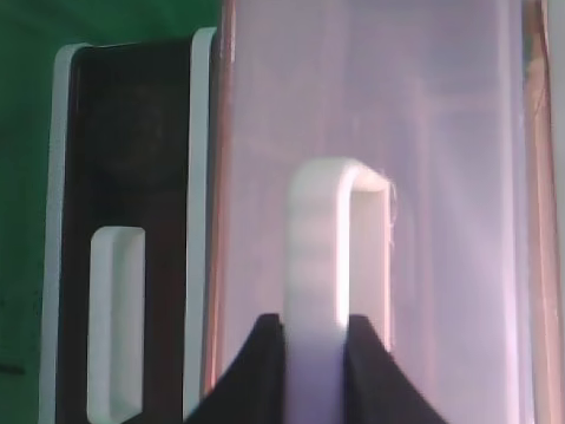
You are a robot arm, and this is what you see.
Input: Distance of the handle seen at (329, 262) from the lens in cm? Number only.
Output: 10.3
